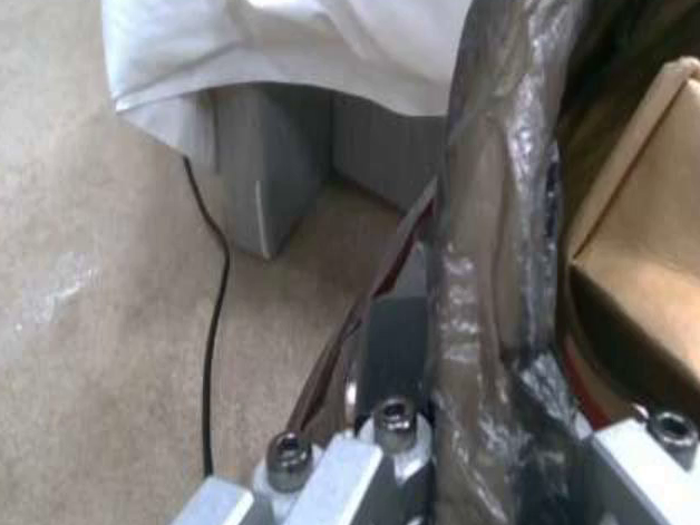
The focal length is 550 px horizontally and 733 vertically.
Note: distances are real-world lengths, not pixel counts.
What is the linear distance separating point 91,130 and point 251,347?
0.32 meters

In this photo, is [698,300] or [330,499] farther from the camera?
[698,300]

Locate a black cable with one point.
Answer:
(217, 307)

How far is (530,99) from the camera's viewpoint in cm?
10.6

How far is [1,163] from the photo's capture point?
630mm

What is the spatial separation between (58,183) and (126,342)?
7.69 inches

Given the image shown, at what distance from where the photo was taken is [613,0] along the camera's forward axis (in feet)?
0.48

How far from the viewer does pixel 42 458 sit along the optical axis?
17.76 inches

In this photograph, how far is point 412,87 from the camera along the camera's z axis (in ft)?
1.26

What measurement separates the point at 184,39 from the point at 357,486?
1.191 ft

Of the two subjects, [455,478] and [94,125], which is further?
[94,125]

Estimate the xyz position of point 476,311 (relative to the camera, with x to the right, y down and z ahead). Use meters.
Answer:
(0.023, 0.007, 0.099)

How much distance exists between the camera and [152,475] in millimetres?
449

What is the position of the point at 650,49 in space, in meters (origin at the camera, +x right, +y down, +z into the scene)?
(0.098, -0.052, 0.171)

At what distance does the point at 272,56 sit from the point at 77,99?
0.41 m

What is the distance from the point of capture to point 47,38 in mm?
777

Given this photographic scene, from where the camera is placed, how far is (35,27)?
792mm

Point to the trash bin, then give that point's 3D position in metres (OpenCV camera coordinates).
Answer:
(496,227), at (0.028, -0.005, 0.102)

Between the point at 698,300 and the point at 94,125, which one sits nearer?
the point at 698,300
